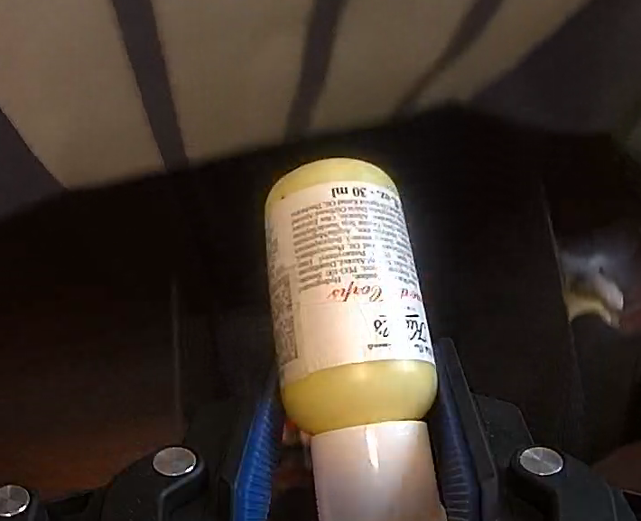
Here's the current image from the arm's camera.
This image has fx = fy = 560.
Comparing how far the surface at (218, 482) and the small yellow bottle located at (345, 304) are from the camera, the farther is the small yellow bottle located at (345, 304).
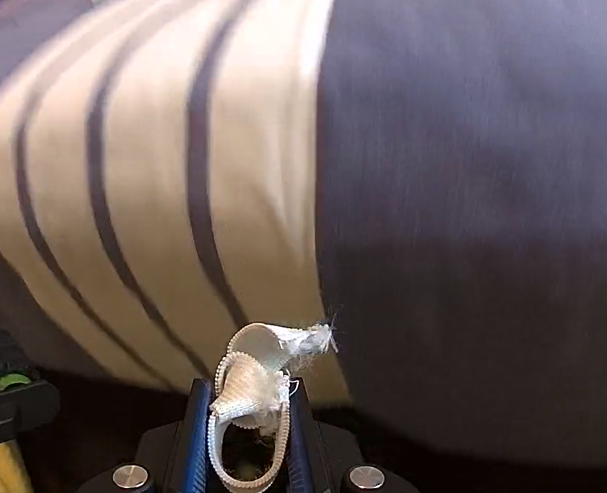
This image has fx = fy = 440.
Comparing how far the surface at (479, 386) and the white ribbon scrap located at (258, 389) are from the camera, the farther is the surface at (479, 386).
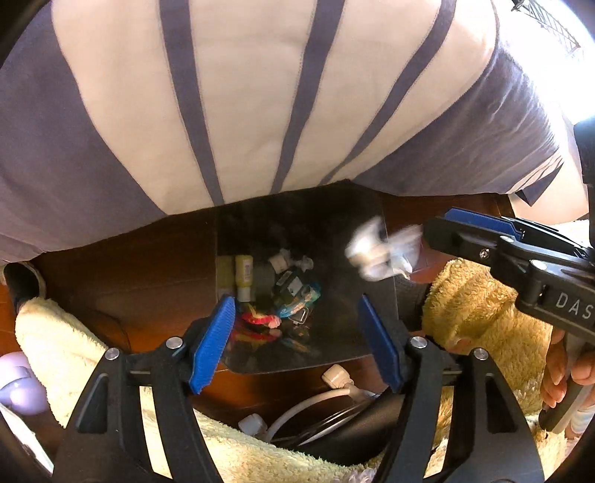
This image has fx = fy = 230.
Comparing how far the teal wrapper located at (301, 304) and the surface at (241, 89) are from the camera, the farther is the teal wrapper located at (301, 304).
